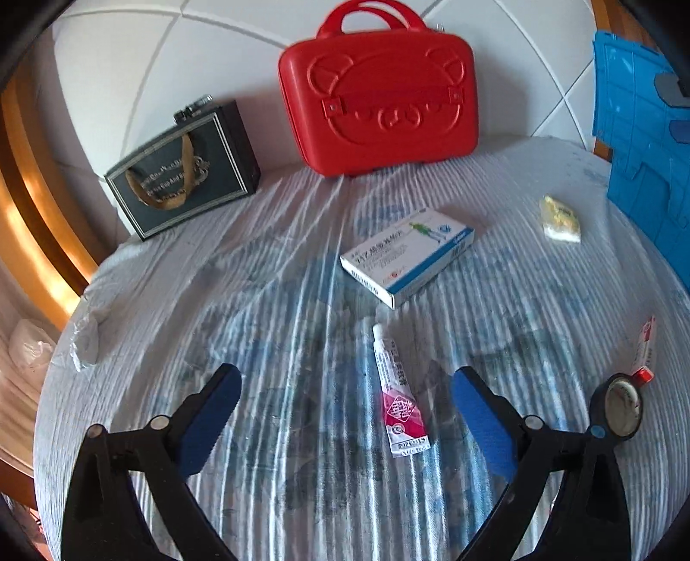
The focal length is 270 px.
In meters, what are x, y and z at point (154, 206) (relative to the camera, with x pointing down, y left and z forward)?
(-0.156, 0.346, 0.376)

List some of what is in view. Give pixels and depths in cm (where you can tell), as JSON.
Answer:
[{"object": "black tape roll", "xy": [618, 410]}, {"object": "striped sheet", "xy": [280, 267], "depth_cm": 27.6}, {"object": "medicine box", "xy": [410, 254], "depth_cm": 22.9}, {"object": "pink-and-white ointment tube", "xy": [399, 397], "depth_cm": 16.1}]

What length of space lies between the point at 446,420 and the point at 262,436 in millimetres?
126

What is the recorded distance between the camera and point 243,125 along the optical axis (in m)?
0.417

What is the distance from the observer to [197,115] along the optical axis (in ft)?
0.995

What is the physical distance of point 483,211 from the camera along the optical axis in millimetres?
283

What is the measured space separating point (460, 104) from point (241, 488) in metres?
0.504

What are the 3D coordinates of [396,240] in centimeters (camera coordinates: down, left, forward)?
(-4.9, -5.0, 24.5)

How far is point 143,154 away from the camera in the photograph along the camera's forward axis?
1.022ft

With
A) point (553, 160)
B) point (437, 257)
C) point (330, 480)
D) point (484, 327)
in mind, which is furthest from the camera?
point (553, 160)

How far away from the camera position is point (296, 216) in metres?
0.336

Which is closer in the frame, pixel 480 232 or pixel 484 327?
pixel 484 327

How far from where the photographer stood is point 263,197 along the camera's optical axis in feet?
1.338

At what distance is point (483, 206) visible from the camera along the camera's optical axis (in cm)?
28.8

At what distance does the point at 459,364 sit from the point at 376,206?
223 millimetres

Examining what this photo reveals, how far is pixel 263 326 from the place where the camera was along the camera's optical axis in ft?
0.748

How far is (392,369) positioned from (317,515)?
113mm

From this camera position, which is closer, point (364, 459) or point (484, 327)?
point (364, 459)
